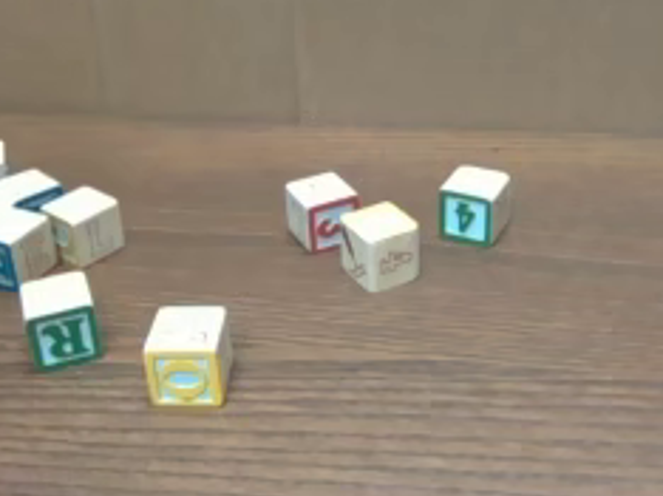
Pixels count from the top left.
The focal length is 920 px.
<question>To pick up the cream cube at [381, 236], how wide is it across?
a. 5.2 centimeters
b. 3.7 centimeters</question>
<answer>b.</answer>
